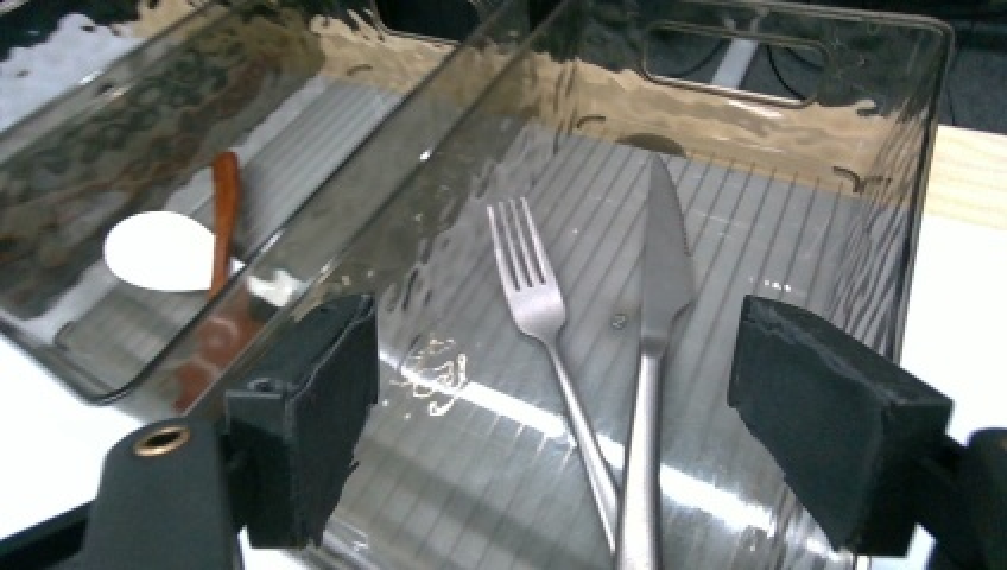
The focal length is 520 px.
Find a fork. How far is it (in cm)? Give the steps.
Pixel: (533, 293)
Endpoints: (503, 202), (614, 538)
Size in the image = sqrt((614 - 503)^2 + (538 - 202)^2) = 354 px
Physical size ≈ 15.6 cm
Depth = focal length * physical size / size in the image = 520 * 15.6 / 354 = 22.9 cm
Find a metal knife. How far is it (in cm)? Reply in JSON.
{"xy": [668, 288], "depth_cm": 22.8}
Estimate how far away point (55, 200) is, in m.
0.250
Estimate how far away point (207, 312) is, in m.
0.157
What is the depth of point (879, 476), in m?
0.065
